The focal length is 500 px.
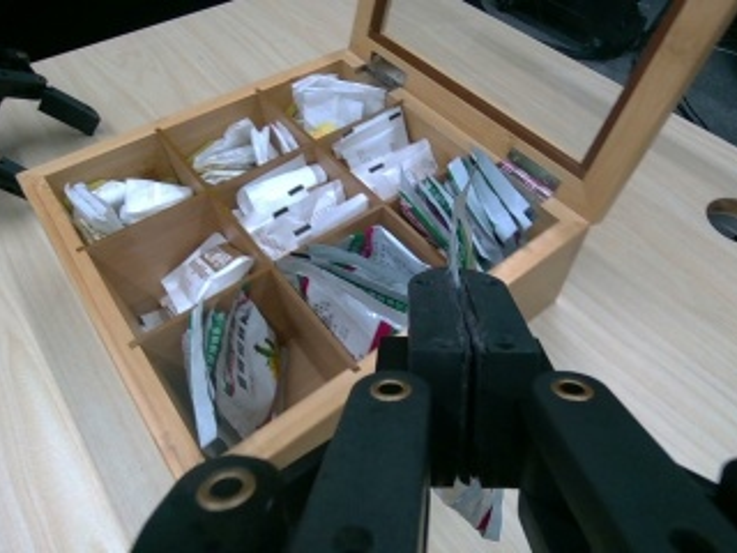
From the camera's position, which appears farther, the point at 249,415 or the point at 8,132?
the point at 8,132

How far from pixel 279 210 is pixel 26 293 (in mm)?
188

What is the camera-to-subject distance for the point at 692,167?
0.399 meters

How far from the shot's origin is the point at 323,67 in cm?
36.3

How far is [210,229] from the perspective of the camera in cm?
30.4

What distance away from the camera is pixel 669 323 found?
307 millimetres

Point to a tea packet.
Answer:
(454, 245)

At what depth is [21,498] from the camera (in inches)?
10.36

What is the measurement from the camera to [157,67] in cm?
50.2

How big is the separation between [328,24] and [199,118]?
28.6cm

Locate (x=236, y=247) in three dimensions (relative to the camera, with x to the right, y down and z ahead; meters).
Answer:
(-0.074, -0.016, 0.291)

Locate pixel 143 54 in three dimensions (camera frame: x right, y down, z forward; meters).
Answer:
(-0.223, -0.222, 0.518)

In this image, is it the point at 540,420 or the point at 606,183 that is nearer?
the point at 540,420

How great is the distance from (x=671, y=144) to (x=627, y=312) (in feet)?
0.654

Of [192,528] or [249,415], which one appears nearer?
[192,528]

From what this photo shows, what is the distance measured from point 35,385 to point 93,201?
0.370ft

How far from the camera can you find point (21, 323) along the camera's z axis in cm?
32.7

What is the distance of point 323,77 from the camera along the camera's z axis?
0.354 meters
